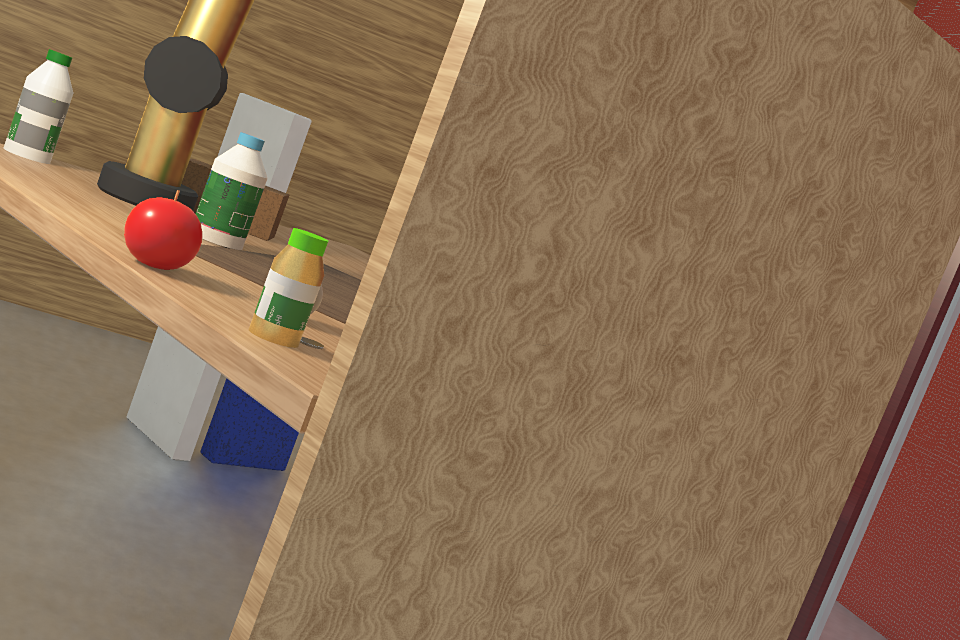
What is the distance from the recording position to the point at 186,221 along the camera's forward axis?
1046 mm

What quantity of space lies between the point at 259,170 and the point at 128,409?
2009 millimetres

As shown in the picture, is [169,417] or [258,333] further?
[169,417]

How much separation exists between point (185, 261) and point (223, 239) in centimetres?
31.2

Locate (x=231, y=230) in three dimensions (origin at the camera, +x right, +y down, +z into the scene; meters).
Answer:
(-0.291, -0.105, 1.368)

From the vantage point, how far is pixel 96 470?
2.67 metres

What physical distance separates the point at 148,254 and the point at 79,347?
2770mm

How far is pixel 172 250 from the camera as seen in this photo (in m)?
1.04

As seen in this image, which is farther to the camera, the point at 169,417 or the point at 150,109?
the point at 169,417

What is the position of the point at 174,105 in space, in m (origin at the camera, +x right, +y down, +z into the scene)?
(-0.374, -0.263, 1.431)

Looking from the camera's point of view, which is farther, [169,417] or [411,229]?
[169,417]

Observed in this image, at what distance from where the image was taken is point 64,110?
59.25 inches

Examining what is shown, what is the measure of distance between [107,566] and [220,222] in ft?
3.61

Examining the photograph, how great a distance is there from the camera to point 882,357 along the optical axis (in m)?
1.24

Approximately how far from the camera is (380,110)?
410.1 centimetres

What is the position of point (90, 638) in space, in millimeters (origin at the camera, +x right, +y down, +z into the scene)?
(-641, 524, 1920)

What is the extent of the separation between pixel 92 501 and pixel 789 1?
198.7 cm

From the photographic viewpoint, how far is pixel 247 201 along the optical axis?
136.8 cm

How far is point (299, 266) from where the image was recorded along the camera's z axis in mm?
929

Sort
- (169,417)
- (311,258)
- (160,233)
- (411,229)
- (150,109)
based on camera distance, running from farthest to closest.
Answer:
(169,417)
(150,109)
(160,233)
(311,258)
(411,229)

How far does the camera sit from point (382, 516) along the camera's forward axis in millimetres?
837

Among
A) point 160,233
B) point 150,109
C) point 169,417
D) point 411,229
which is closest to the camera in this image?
point 411,229

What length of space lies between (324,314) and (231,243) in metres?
0.26
